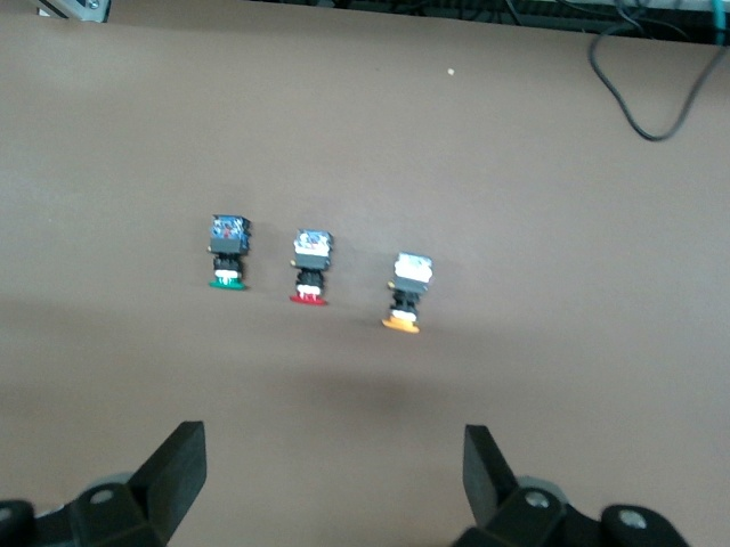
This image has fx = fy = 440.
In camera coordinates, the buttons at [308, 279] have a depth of 18.3 in.
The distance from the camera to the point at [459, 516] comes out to 19.1 in.
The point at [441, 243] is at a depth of 18.9 in.
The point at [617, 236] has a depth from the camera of 18.5 in.
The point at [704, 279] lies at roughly 18.3 in from the camera.
